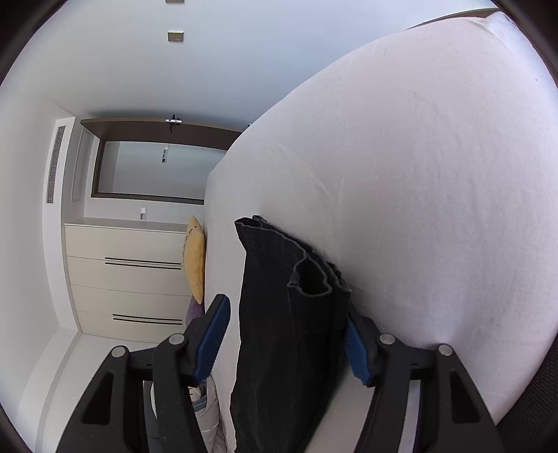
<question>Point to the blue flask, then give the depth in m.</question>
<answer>I can't answer that: there isn't a blue flask in the photo.</answer>
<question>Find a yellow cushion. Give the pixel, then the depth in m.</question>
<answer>(195, 258), 1.14 m</answer>
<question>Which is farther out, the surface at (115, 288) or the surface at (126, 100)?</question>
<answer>the surface at (115, 288)</answer>
